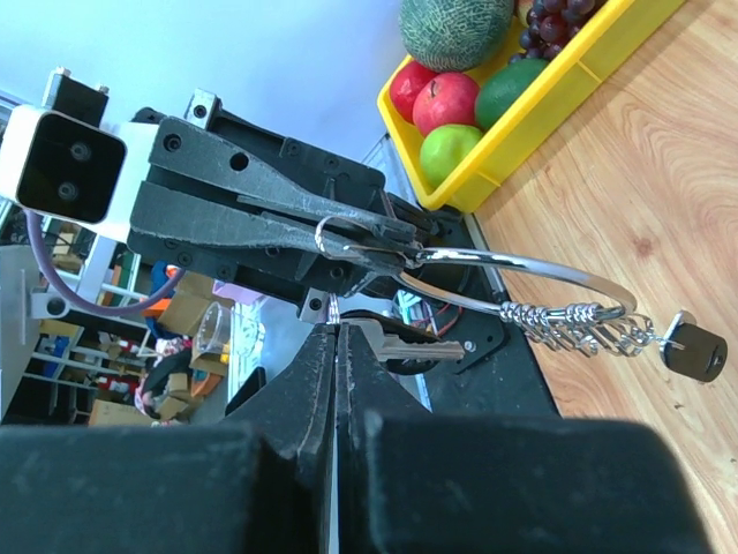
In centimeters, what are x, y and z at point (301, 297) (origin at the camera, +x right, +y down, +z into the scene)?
(-3.3, 1.0, 23.9)

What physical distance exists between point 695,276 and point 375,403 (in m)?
0.341

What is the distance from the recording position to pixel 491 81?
18.79 inches

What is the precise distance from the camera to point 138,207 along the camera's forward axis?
0.655 feet

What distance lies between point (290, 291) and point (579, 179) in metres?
0.320

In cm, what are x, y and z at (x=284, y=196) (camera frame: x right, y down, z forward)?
(-3.1, -2.9, 17.7)

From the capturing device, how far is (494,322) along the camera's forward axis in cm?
45.8

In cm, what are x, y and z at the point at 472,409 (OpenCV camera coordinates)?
(9.2, 11.9, 45.4)

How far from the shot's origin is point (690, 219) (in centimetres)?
36.0

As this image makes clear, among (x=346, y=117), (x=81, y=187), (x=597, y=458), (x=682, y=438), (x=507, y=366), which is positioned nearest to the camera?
(x=597, y=458)

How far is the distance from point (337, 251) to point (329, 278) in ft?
0.213

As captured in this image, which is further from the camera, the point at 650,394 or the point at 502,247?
the point at 502,247

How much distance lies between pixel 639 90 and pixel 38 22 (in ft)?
2.103

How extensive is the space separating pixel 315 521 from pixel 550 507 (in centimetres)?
3.9

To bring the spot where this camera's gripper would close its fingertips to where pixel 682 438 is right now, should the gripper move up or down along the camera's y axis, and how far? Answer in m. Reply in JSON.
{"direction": "down", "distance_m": 0.084}

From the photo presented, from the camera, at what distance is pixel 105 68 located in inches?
23.66

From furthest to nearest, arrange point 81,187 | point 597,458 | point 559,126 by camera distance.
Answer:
point 559,126, point 81,187, point 597,458

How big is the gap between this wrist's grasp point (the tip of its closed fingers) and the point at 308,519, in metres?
0.091

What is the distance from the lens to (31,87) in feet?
1.965

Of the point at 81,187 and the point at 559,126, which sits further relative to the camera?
the point at 559,126

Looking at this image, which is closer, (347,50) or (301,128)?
(347,50)

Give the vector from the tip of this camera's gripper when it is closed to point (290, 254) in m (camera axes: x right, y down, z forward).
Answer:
(-0.019, -0.027, 0.067)

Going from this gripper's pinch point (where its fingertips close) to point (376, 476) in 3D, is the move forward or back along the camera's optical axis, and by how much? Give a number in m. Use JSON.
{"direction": "back", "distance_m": 0.116}

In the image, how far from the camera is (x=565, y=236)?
0.439 meters

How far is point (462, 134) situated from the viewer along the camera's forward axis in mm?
498

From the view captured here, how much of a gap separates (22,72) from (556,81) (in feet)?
2.033

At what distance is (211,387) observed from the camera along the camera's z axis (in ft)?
10.588
